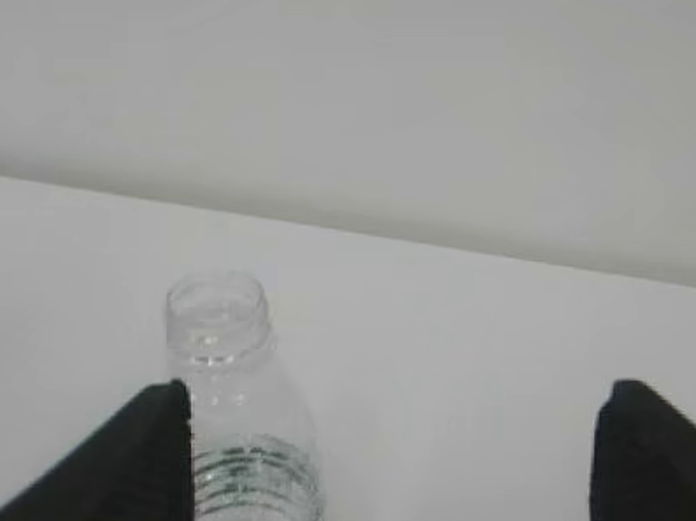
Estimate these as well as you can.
The range from the camera to the spot at (509, 111) is 0.520 m.
In this image, the depth of the spot at (447, 511) is roughly 0.402 m.
Of the spot at (561, 228) and the spot at (675, 493), the one sitting further away is the spot at (561, 228).
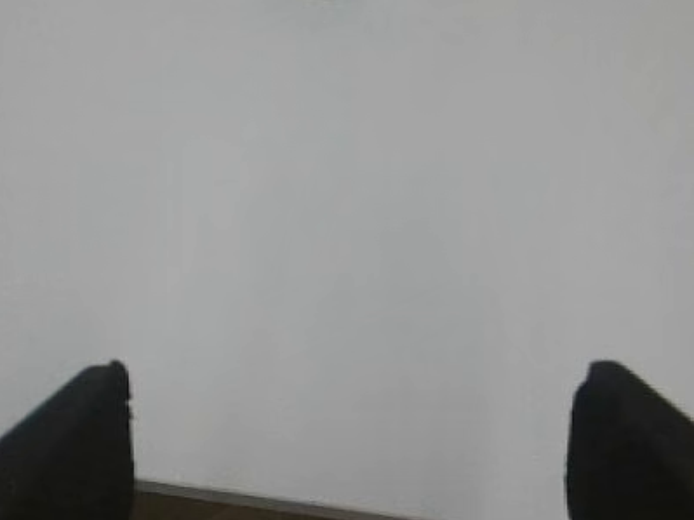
The range from the camera to the spot at (49, 223) is 0.378 m.
In this image, the depth of the spot at (616, 392) is roughly 0.105 m.
Of the spot at (39, 357) and the spot at (632, 211), the one sitting further away is the spot at (632, 211).
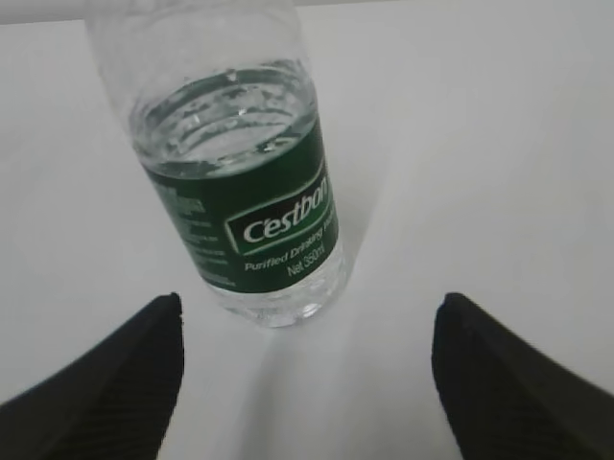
The range from the camera to the spot at (573, 263) is 0.187 m.
In this image, the depth of the spot at (323, 427) is roughly 0.159 m.
Of the spot at (468, 381) and the spot at (324, 205), the one sitting further away is the spot at (324, 205).
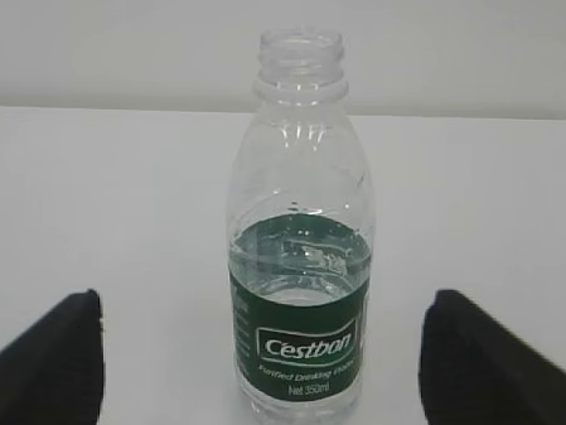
The range from the camera to the spot at (170, 351) is 0.329 m.
In this image, the depth of the spot at (73, 288) is roughly 0.371 m.
Of the spot at (102, 92) and the spot at (91, 157), the one sitting further away is the spot at (102, 92).
